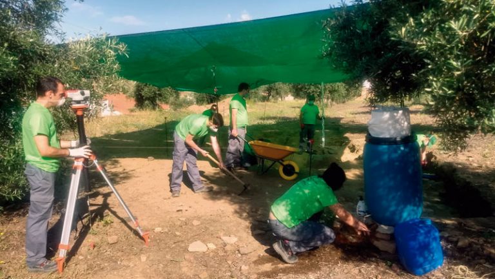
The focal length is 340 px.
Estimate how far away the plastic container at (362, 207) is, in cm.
415.2
